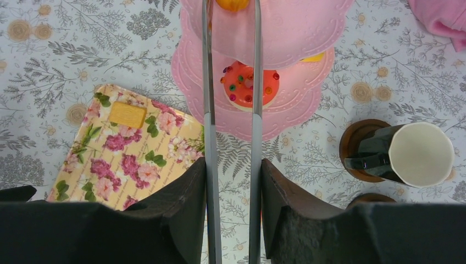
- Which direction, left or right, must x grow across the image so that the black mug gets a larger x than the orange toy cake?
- Right
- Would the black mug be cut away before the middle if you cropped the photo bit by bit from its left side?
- No
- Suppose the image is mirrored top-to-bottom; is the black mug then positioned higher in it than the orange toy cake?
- Yes
